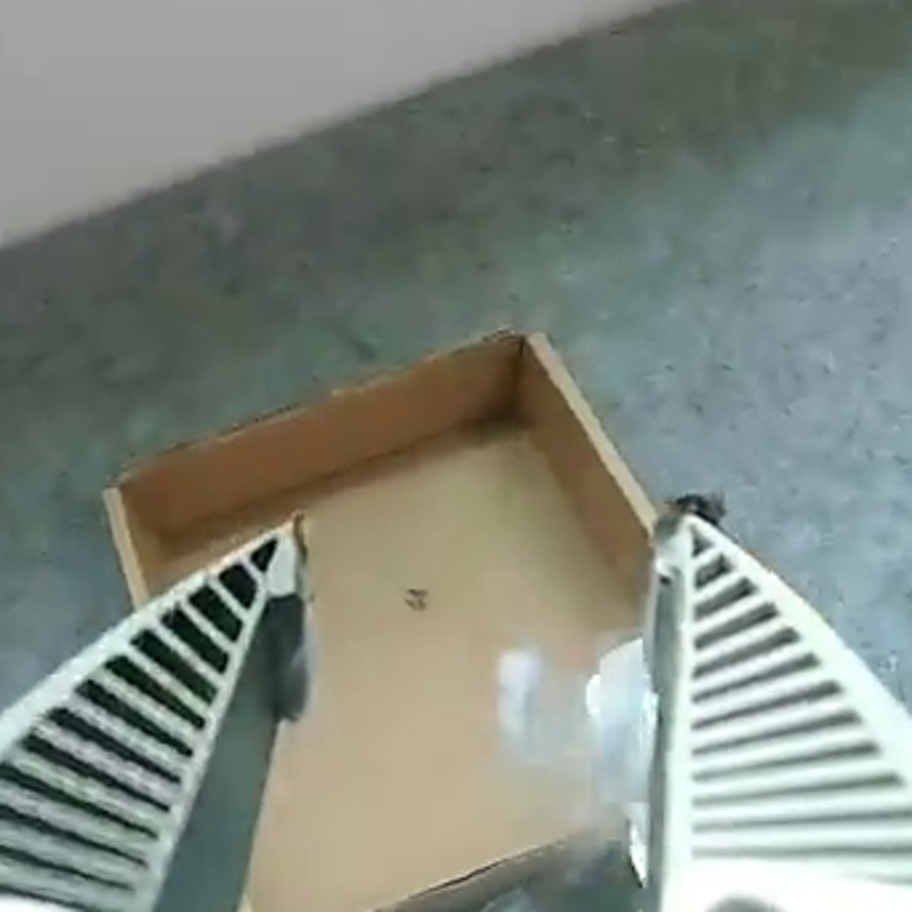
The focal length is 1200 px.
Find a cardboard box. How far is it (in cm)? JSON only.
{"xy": [470, 508], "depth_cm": 41.7}
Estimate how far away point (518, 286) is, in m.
0.476
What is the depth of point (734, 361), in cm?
44.3
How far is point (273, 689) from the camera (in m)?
0.123
